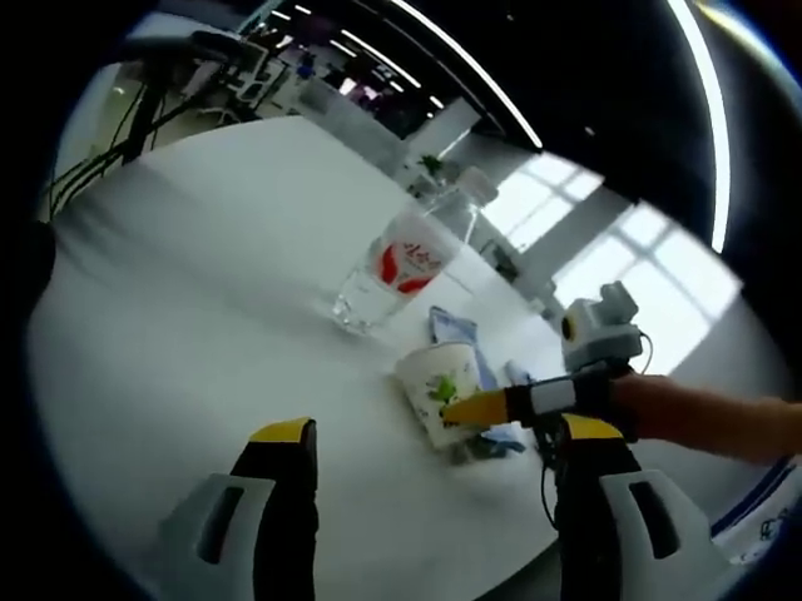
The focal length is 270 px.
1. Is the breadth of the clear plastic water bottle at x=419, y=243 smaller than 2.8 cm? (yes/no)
no
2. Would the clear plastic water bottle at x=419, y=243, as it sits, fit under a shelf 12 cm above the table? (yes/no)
no
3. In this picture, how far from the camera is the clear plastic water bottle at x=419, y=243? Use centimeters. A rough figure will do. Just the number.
19
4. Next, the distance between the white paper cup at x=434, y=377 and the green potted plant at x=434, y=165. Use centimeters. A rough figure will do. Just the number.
372
